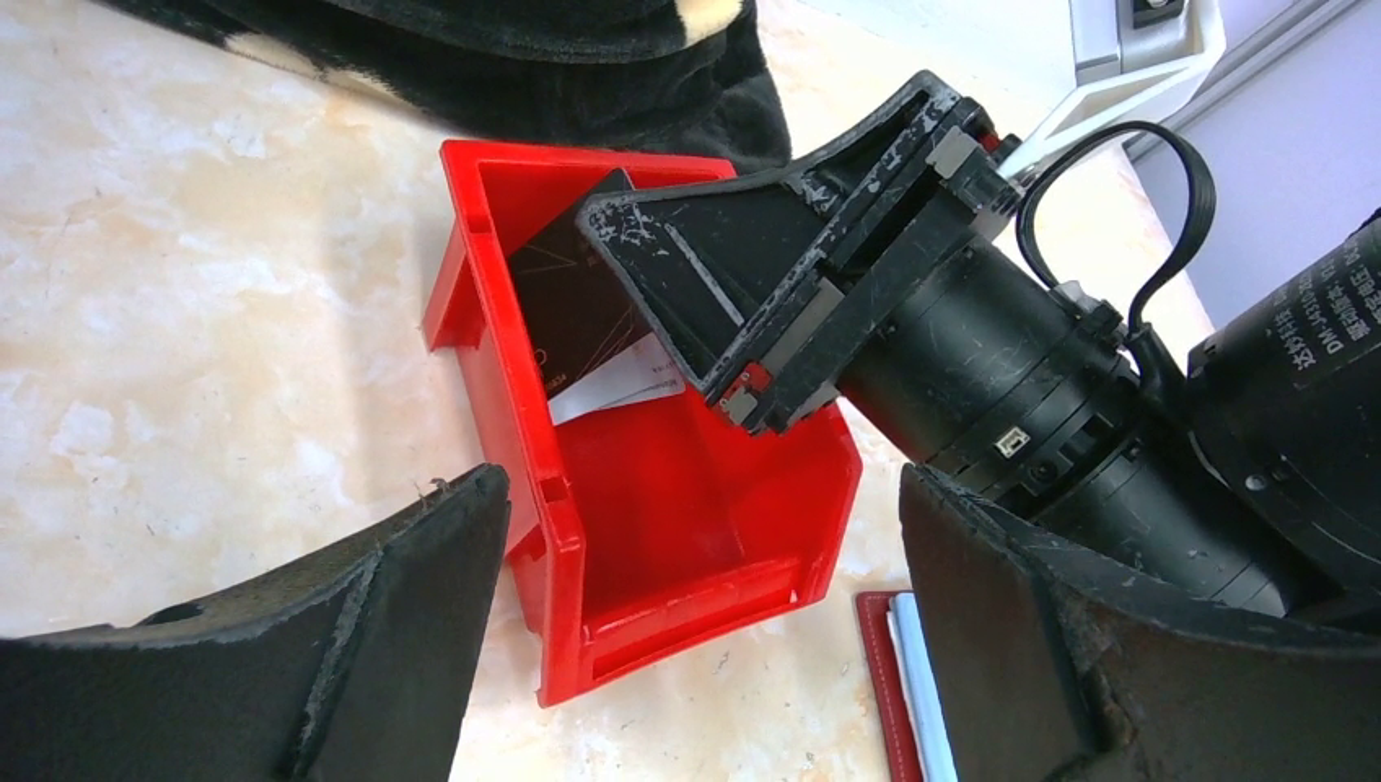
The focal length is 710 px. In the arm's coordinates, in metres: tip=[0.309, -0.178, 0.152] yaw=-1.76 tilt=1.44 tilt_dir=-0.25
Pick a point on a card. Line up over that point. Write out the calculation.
Card: pixel (920, 706)
Spot straight below the gripper: (582, 579)
Error right in the picture ≈ 0.173 m
Error up in the picture ≈ -0.018 m
Picture right, in the arm's axes = (cos(yaw), sin(yaw)) = (cos(-1.76), sin(-1.76)) = (-0.188, -0.982)
Picture up, in the arm's axes = (-sin(yaw), cos(yaw)) = (0.982, -0.188)
Move = error right × picture right + error up × picture up = 0.173 × (-0.188, -0.982) + (-0.018) × (0.982, -0.188) = (-0.050, -0.167) m
Goal = tip + move = (0.309, -0.178) + (-0.050, -0.167) = (0.259, -0.345) m
Length of the move = √((-0.050)² + (-0.167)²) = 0.174 m
Lined up before moving (within 0.02 m)? 0.174 ≥ 0.02, so no
